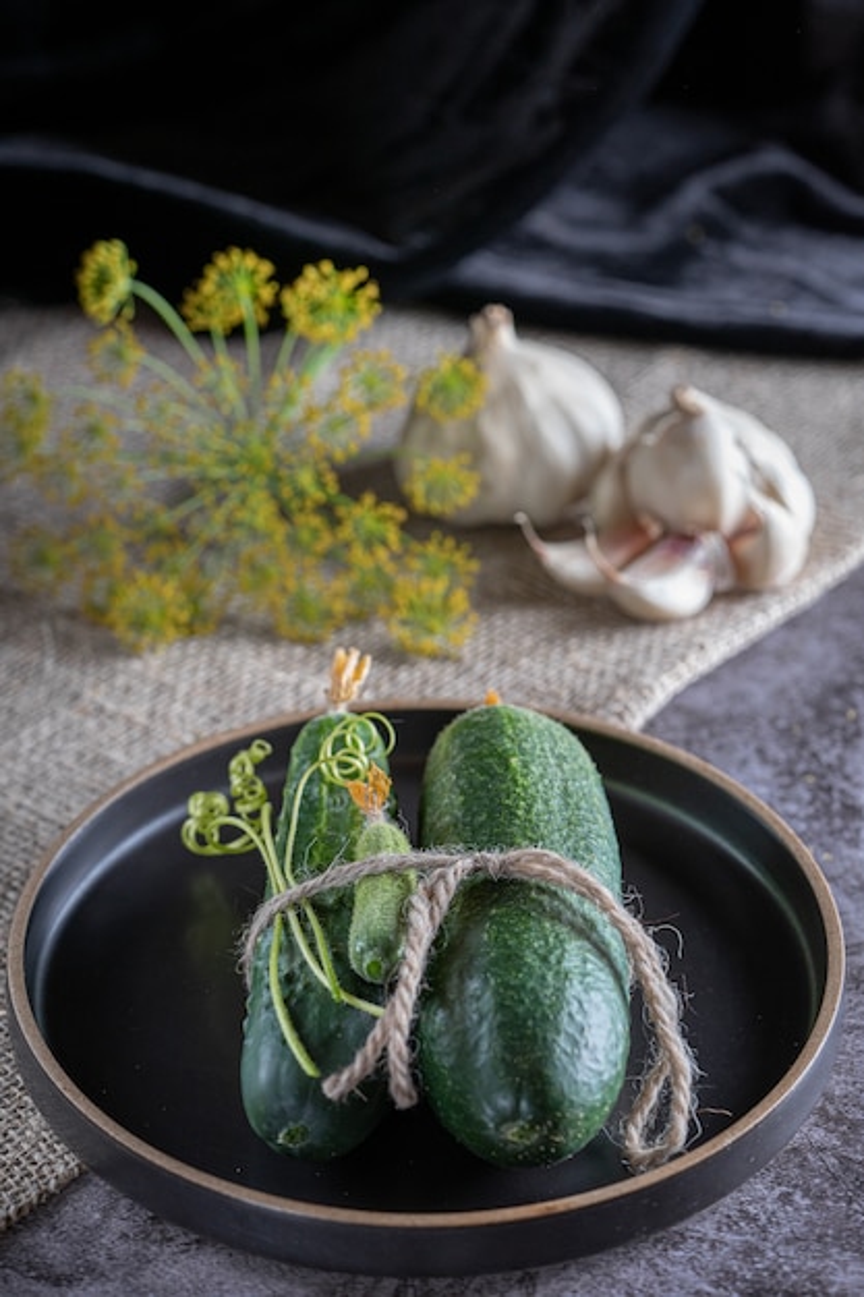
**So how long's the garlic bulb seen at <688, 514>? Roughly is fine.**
Measured end to end, the garlic bulb seen at <688, 514> is approximately 74 millimetres.

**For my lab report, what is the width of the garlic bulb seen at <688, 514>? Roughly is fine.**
The estimated width of the garlic bulb seen at <688, 514> is 52 millimetres.

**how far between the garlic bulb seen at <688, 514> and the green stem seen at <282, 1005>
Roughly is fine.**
Going straight from the garlic bulb seen at <688, 514> to the green stem seen at <282, 1005> covers 268 millimetres.

